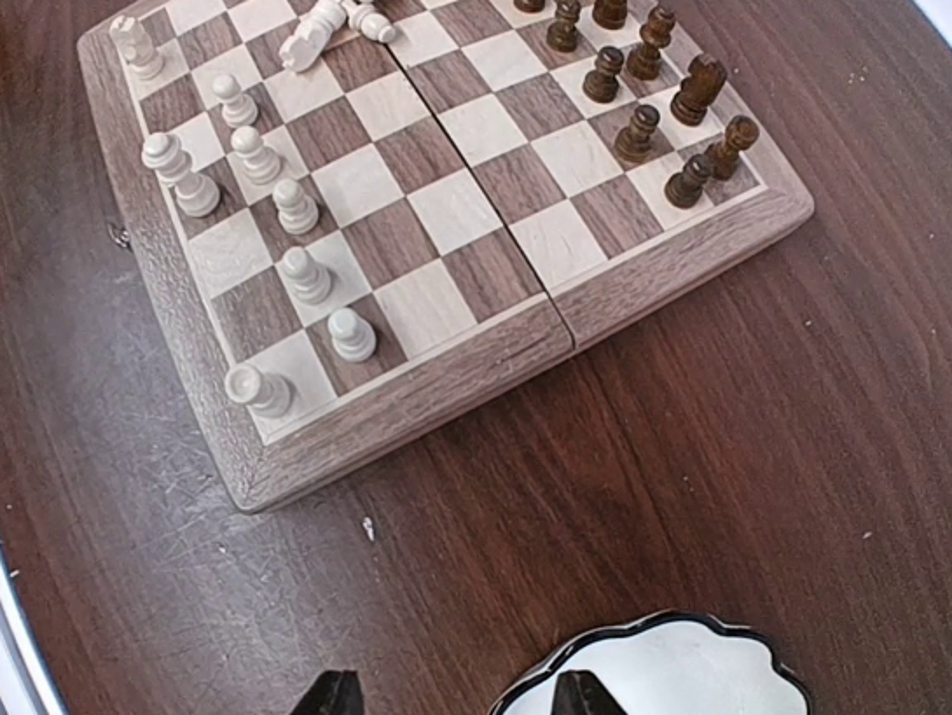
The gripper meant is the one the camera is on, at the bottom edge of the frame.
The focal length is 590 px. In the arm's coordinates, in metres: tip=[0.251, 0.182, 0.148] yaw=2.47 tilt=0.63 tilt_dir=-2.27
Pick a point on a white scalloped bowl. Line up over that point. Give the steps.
White scalloped bowl: pixel (701, 686)
Spot straight below the gripper: (451, 595)
Error right in the image ≈ 0.093 m
Error up in the image ≈ -0.038 m
Image right, in the arm's axes = (cos(yaw), sin(yaw)) = (cos(2.47), sin(2.47)) = (-0.783, 0.622)
Image up, in the arm's axes = (-sin(yaw), cos(yaw)) = (-0.622, -0.783)
Move = error right · image right + error up · image up = 0.093 · (-0.783, 0.622) + (-0.038) · (-0.622, -0.783) = (-0.049, 0.088) m
Goal = tip + move = (0.251, 0.182) + (-0.049, 0.088) = (0.202, 0.270) m
Distance to move = √((-0.049)² + 0.088²) = 0.101 m
Already lined up (within 0.02 m)? 0.101 ≥ 0.02, so no
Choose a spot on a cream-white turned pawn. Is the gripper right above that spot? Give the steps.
Cream-white turned pawn: pixel (351, 333)
Spot straight below the gripper: (451, 595)
Error right in the image ≈ -0.032 m
Error up in the image ≈ 0.096 m
Image right, in the arm's axes = (cos(yaw), sin(yaw)) = (cos(2.47), sin(2.47)) = (-0.783, 0.622)
Image up, in the arm's axes = (-sin(yaw), cos(yaw)) = (-0.622, -0.783)
Move = error right · image right + error up · image up = -0.032 · (-0.783, 0.622) + 0.096 · (-0.622, -0.783) = (-0.035, -0.095) m
Goal = tip + move = (0.251, 0.182) + (-0.035, -0.095) = (0.216, 0.087) m
Distance to move = √((-0.035)² + (-0.095)²) = 0.101 m
Lined up (within 0.02 m)? 0.101 ≥ 0.02, so no
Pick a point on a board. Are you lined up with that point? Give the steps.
Board: pixel (486, 233)
Spot straight below the gripper: (451, 595)
Error right in the image ≈ 0.017 m
Error up in the image ≈ 0.140 m
Image right, in the arm's axes = (cos(yaw), sin(yaw)) = (cos(2.47), sin(2.47)) = (-0.783, 0.622)
Image up, in the arm's axes = (-sin(yaw), cos(yaw)) = (-0.622, -0.783)
Move = error right · image right + error up · image up = 0.017 · (-0.783, 0.622) + 0.140 · (-0.622, -0.783) = (-0.100, -0.099) m
Goal = tip + move = (0.251, 0.182) + (-0.100, -0.099) = (0.151, 0.083) m
Distance to move = √((-0.100)² + (-0.099)²) = 0.141 m
Lined up (within 0.02 m)? 0.141 ≥ 0.02, so no
